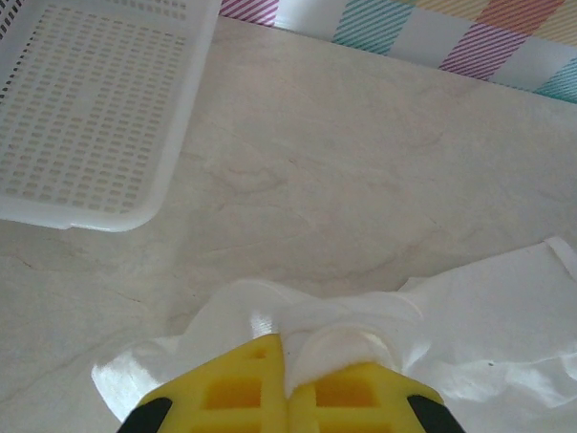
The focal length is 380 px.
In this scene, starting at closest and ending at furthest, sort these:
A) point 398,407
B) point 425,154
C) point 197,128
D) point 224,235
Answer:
point 398,407 → point 224,235 → point 197,128 → point 425,154

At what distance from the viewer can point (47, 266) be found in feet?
1.157

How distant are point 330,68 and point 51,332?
452 mm

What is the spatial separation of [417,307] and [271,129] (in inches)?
10.49

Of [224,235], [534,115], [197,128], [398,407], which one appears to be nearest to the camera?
[398,407]

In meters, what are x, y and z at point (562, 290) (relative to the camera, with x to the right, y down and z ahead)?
(0.342, 0.092, 0.467)

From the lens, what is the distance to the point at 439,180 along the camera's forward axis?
48.9cm

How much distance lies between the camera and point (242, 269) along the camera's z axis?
0.392m

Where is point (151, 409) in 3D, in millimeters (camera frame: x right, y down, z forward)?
(-22, 31, 60)

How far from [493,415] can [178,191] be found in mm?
400

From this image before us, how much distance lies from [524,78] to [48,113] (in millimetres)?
666

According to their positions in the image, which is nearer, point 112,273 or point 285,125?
point 112,273

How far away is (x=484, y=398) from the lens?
37.3 centimetres

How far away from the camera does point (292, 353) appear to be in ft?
0.258

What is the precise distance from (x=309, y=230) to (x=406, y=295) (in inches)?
5.01

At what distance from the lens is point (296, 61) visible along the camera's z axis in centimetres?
51.0

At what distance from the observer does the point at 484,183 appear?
1.653 feet

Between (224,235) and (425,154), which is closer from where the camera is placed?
(224,235)

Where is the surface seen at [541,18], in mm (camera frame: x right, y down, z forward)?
(333, -260, 490)

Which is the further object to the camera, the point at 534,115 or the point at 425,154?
the point at 534,115

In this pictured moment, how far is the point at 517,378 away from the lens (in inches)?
15.13

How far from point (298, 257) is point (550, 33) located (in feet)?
1.533

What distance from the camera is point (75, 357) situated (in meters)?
0.331
